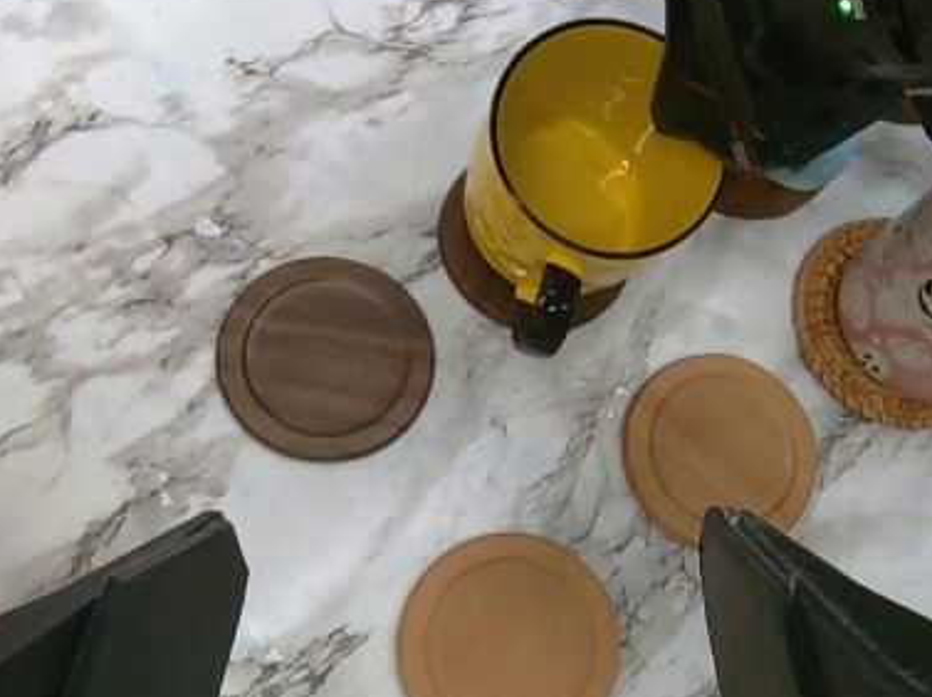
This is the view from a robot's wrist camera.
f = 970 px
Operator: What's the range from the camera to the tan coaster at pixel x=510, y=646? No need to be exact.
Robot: 39 centimetres.
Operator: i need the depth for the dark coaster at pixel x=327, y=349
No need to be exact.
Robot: 41 centimetres.
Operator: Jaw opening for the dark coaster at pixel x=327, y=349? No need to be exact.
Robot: 9 centimetres.
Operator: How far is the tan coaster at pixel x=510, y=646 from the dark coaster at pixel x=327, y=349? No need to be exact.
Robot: 14 centimetres.
